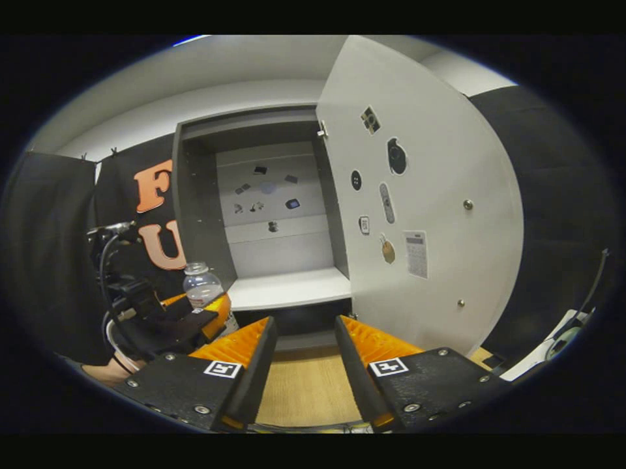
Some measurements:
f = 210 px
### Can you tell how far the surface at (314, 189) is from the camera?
0.813 m

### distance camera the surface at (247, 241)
0.768 m

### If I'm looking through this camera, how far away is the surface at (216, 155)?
0.701 m

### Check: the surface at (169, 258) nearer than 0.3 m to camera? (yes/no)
no

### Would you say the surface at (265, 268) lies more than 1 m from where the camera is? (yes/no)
no

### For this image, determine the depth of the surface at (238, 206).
0.751 m

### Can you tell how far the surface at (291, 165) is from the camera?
0.782 m

